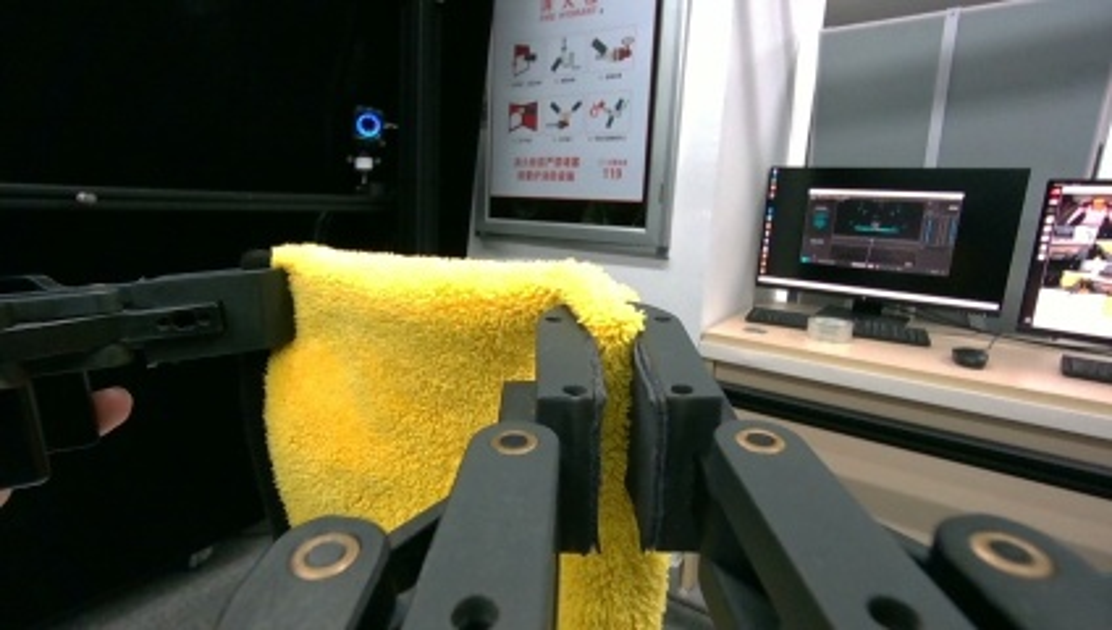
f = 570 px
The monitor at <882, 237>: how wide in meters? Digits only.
0.352
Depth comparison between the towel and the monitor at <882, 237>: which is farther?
monitor
